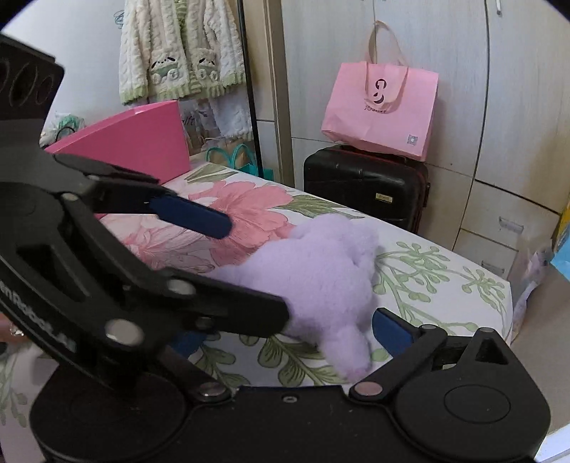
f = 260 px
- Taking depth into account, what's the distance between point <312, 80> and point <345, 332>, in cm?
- Somewhere around 93.3 cm.
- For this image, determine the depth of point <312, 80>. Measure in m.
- Approximately 0.795 m.
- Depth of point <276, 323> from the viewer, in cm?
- Roughly 10.4 cm.
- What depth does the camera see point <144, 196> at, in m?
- Roughly 0.130 m from the viewpoint.
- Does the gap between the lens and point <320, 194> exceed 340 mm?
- yes
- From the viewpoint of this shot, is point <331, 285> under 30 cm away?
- yes
